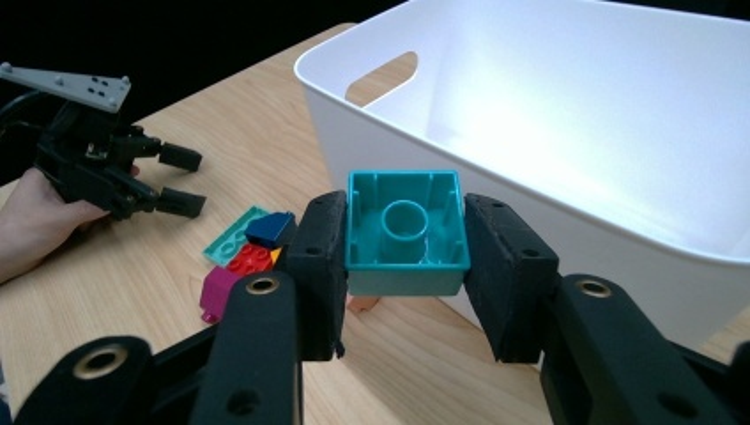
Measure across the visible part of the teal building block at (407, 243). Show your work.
Actual size ≈ 3.4 cm
Endpoints: (407, 170), (407, 294)
Size in pixels = 294 − 170 = 124 px
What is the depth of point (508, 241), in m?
0.077
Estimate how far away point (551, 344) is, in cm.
7.2
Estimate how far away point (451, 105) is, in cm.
36.9
